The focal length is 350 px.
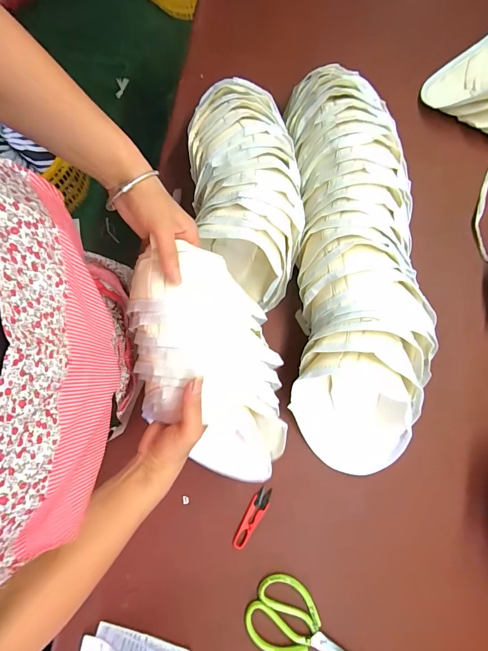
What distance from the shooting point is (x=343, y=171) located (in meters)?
0.532

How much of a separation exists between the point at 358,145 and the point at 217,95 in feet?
0.815

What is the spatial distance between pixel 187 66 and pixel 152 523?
91.3cm

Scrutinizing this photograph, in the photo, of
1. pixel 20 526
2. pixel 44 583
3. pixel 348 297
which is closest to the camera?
pixel 20 526

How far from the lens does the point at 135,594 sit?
547 mm

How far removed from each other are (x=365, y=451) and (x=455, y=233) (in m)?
0.468

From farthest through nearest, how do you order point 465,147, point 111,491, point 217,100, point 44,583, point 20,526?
1. point 465,147
2. point 217,100
3. point 111,491
4. point 44,583
5. point 20,526

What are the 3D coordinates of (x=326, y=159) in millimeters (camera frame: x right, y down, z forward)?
(129, -260, 554)

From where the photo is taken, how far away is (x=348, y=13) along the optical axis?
741 millimetres

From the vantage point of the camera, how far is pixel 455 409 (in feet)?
2.146

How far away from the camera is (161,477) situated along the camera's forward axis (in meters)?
0.393

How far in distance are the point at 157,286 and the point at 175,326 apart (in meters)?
0.047

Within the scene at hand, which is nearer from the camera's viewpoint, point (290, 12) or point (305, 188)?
point (305, 188)

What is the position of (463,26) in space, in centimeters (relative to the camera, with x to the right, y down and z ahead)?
(47.4, -64.5, 76.3)

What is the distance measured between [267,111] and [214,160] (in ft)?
0.399

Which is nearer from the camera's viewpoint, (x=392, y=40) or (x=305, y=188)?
(x=305, y=188)

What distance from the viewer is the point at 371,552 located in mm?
592

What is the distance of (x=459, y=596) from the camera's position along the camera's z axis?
0.593 m

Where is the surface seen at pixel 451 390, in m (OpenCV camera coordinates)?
(0.391, 0.124, 0.668)

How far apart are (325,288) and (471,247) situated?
362mm

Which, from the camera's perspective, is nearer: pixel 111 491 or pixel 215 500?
pixel 111 491

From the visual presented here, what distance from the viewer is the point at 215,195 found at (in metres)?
0.538

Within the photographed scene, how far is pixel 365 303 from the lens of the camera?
494 mm
